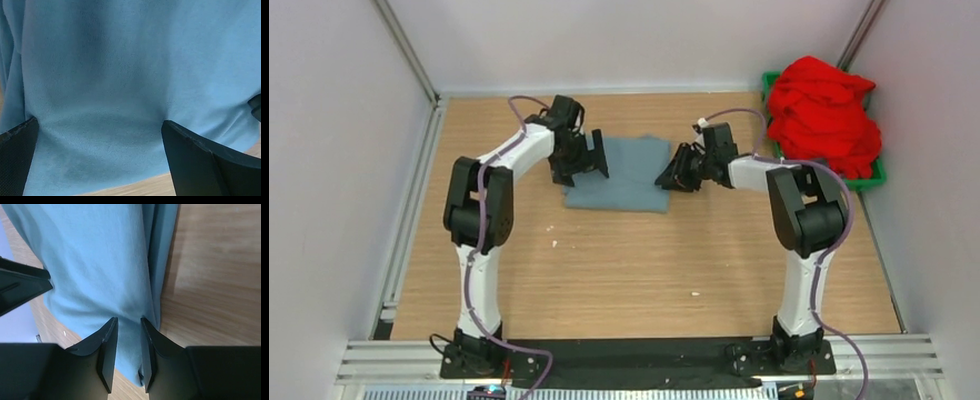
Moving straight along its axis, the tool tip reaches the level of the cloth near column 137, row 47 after 26 mm.
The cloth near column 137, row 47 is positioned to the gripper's right.
